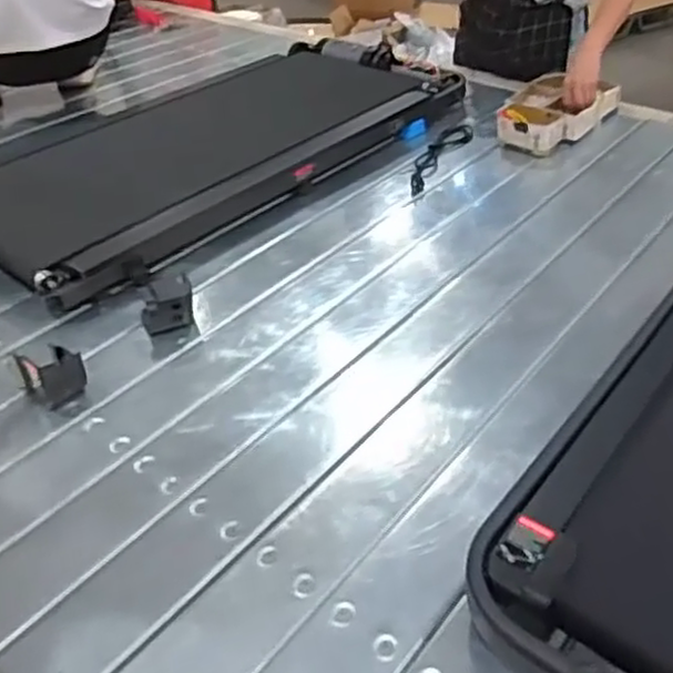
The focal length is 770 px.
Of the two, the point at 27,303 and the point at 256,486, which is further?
the point at 27,303

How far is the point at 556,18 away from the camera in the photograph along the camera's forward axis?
1784 mm

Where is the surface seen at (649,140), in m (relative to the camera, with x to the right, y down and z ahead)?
(0.674, -0.419, 1.573)

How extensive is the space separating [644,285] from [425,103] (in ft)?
2.361

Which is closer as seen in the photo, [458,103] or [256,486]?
[256,486]

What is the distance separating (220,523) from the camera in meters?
0.890

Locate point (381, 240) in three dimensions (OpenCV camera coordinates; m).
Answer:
(0.083, -0.175, 1.373)

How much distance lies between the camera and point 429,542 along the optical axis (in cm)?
83.3

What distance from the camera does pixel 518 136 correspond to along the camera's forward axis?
153.6 centimetres

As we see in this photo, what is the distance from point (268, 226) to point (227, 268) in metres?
0.141

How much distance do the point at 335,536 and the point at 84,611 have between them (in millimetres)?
248

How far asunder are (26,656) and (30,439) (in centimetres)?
31.3

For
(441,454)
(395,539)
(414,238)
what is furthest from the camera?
(414,238)

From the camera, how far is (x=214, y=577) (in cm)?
82.8

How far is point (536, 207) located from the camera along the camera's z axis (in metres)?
1.397

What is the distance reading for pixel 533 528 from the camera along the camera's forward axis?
748mm

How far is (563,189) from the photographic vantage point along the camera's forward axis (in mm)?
1434

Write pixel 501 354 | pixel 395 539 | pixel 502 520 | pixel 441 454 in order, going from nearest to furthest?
pixel 502 520 < pixel 395 539 < pixel 441 454 < pixel 501 354

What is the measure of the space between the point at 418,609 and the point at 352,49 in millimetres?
1484

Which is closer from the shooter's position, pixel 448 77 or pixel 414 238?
pixel 414 238

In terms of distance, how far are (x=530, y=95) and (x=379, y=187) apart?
48.3cm

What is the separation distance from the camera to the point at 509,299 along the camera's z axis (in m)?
1.203

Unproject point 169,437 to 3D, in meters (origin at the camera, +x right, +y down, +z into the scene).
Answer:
(-0.199, 0.115, 0.983)
